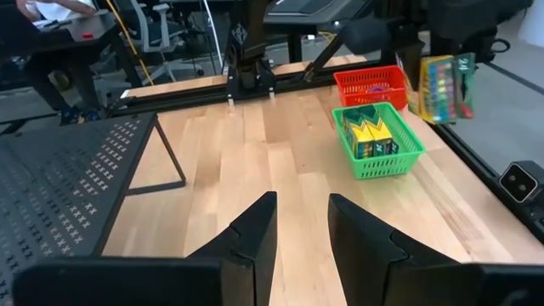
Query: fingertips to the yellow-green crayon box near (443,85), forward component along the tool axis only? Answer in a sentence.
Result: To be level with the yellow-green crayon box near (443,85), the gripper must still advance 22.6cm.
Query: What's the lateral misalignment of the yellow-green crayon box near (443,85) relative to the jaws? Answer in a sentence.
Result: For the fingers to line up with the yellow-green crayon box near (443,85), the hand should shift 18.3cm right.
Query: wrist camera: gripper needs up or down to point at the yellow-green crayon box near (443,85)? Answer in a sentence.
Result: Pointing the TCP at the yellow-green crayon box near (443,85) means moving it in the image up.
